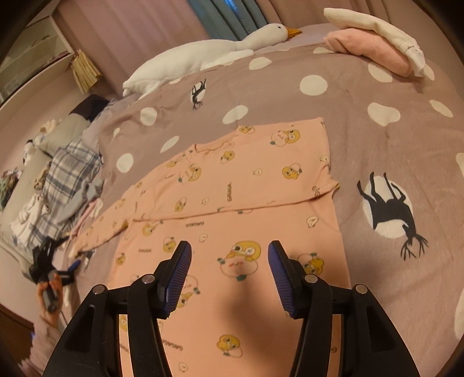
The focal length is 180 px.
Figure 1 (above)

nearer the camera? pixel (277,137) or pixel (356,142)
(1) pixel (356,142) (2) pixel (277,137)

(1) pixel (356,142)

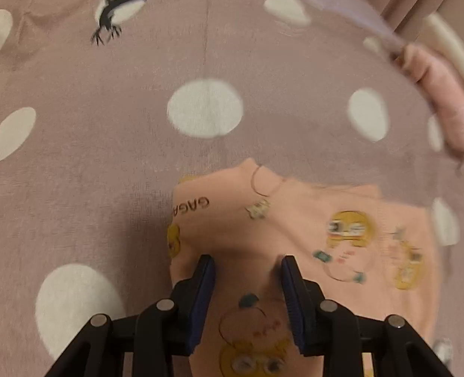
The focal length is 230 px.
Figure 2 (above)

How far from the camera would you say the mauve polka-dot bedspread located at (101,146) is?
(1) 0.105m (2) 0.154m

(2) 0.154m

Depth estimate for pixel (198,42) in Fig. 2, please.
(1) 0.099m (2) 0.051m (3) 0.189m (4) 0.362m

(3) 0.189m

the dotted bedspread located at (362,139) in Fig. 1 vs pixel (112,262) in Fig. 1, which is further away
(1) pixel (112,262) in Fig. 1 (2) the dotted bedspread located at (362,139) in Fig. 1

(1) pixel (112,262) in Fig. 1

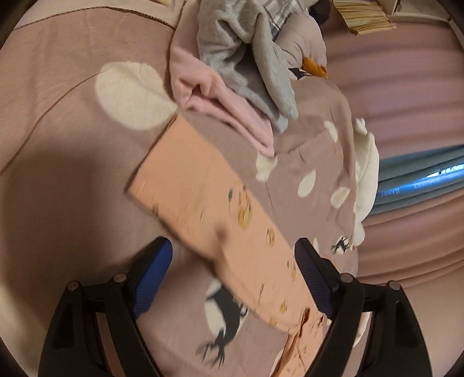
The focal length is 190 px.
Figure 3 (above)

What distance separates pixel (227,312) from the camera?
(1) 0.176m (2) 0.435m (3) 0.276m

(1) 0.176m

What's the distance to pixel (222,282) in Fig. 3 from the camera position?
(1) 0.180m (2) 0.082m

(1) 0.180m

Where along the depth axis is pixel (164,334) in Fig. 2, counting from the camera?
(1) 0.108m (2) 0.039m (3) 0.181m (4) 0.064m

(4) 0.064m

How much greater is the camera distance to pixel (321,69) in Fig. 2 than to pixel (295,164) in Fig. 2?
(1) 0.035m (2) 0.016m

(1) 0.035m

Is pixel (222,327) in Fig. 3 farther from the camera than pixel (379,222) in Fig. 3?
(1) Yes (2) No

(2) No

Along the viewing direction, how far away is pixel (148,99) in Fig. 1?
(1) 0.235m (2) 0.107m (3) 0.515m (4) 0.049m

(3) 0.515m

